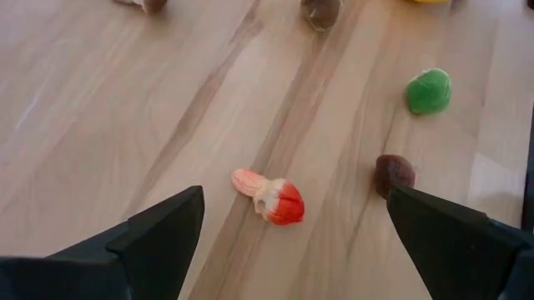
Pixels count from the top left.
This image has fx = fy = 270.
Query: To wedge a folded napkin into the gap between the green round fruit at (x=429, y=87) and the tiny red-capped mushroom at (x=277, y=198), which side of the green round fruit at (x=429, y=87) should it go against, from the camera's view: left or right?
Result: left
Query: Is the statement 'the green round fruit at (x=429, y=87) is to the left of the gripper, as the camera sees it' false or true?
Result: false
